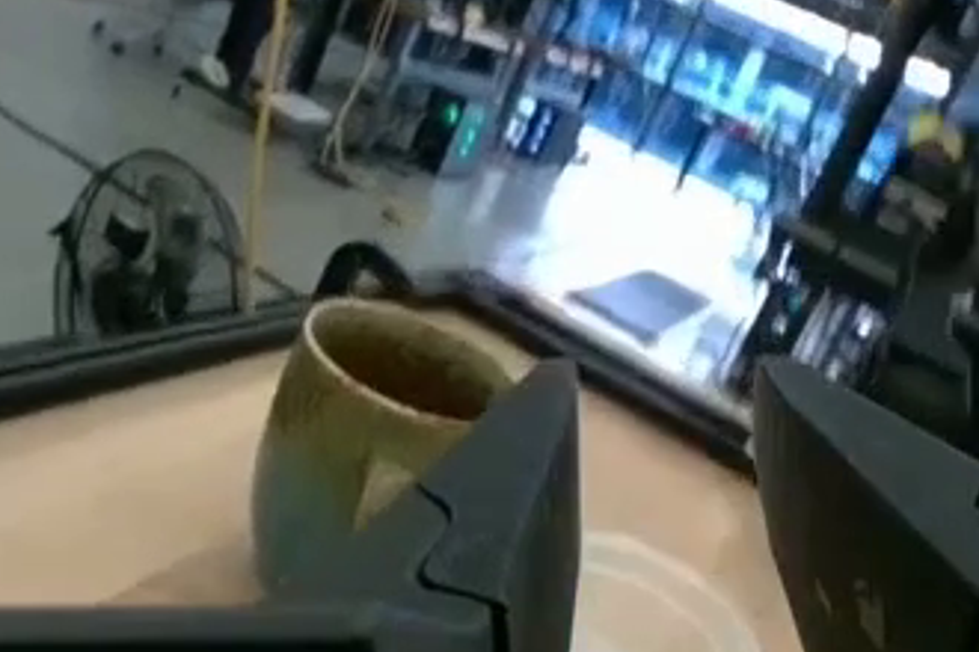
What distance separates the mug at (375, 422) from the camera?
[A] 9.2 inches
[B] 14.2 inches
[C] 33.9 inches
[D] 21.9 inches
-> [B] 14.2 inches
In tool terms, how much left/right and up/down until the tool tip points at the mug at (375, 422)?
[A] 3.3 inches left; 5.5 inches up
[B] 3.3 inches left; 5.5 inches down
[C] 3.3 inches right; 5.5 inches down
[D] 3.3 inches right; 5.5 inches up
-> [B] 3.3 inches left; 5.5 inches down
